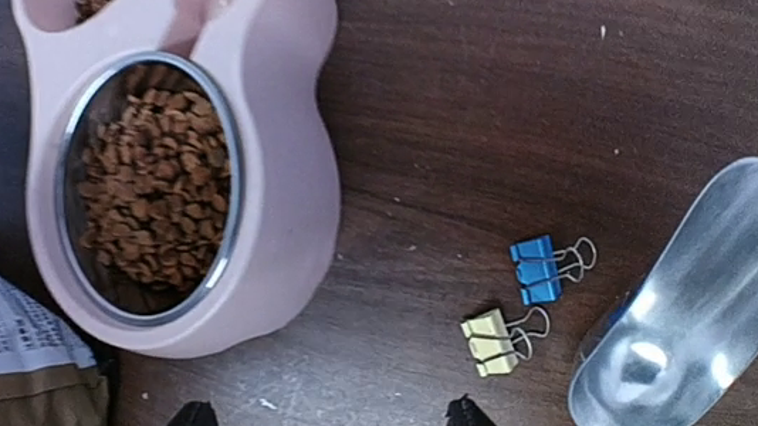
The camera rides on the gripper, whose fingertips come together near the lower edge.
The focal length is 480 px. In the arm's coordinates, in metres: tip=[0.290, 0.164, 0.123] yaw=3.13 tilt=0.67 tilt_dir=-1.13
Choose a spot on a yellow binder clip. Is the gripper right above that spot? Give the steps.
Yellow binder clip: pixel (491, 337)
Where the gripper would land: (413, 336)
Offset right in the image ≈ 0.034 m
Offset up in the image ≈ 0.000 m
Image right, in the arm's axes = (cos(yaw), sin(yaw)) = (cos(3.13), sin(3.13)) = (-1.000, 0.012)
Image up, in the arm's axes = (-sin(yaw), cos(yaw)) = (-0.012, -1.000)
Move = offset right × image right + offset up × image up = 0.034 × (-1.000, 0.012) + 0.000 × (-0.012, -1.000) = (-0.034, 0.000) m
Goal = tip + move = (0.290, 0.164) + (-0.034, 0.000) = (0.256, 0.164) m
Distance to move = √((-0.034)² + 0.000²) = 0.034 m
Lined up (within 0.02 m)? 0.034 ≥ 0.02, so no
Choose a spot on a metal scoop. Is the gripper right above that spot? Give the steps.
Metal scoop: pixel (672, 351)
Where the gripper would land: (413, 336)
Offset right in the image ≈ 0.099 m
Offset up in the image ≈ -0.004 m
Image right, in the arm's axes = (cos(yaw), sin(yaw)) = (cos(3.13), sin(3.13)) = (-1.000, 0.012)
Image up, in the arm's axes = (-sin(yaw), cos(yaw)) = (-0.012, -1.000)
Move = offset right × image right + offset up × image up = 0.099 × (-1.000, 0.012) + (-0.004) × (-0.012, -1.000) = (-0.099, 0.005) m
Goal = tip + move = (0.290, 0.164) + (-0.099, 0.005) = (0.191, 0.169) m
Distance to move = √((-0.099)² + 0.005²) = 0.099 m
Lined up (within 0.02 m)? 0.099 ≥ 0.02, so no
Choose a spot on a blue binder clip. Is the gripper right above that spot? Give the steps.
Blue binder clip: pixel (542, 269)
Where the gripper would land: (413, 336)
Offset right in the image ≈ 0.056 m
Offset up in the image ≈ 0.028 m
Image right, in the arm's axes = (cos(yaw), sin(yaw)) = (cos(3.13), sin(3.13)) = (-1.000, 0.012)
Image up, in the arm's axes = (-sin(yaw), cos(yaw)) = (-0.012, -1.000)
Move = offset right × image right + offset up × image up = 0.056 × (-1.000, 0.012) + 0.028 × (-0.012, -1.000) = (-0.056, -0.027) m
Goal = tip + move = (0.290, 0.164) + (-0.056, -0.027) = (0.234, 0.137) m
Distance to move = √((-0.056)² + (-0.027)²) = 0.062 m
Lined up (within 0.02 m)? 0.062 ≥ 0.02, so no
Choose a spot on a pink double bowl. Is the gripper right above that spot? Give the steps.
Pink double bowl: pixel (223, 7)
Where the gripper would land: (413, 336)
Offset right in the image ≈ -0.063 m
Offset up in the image ≈ 0.136 m
Image right, in the arm's axes = (cos(yaw), sin(yaw)) = (cos(3.13), sin(3.13)) = (-1.000, 0.012)
Image up, in the arm's axes = (-sin(yaw), cos(yaw)) = (-0.012, -1.000)
Move = offset right × image right + offset up × image up = -0.063 × (-1.000, 0.012) + 0.136 × (-0.012, -1.000) = (0.061, -0.137) m
Goal = tip + move = (0.290, 0.164) + (0.061, -0.137) = (0.351, 0.027) m
Distance to move = √(0.061² + (-0.137)²) = 0.150 m
Lined up (within 0.02 m)? 0.150 ≥ 0.02, so no
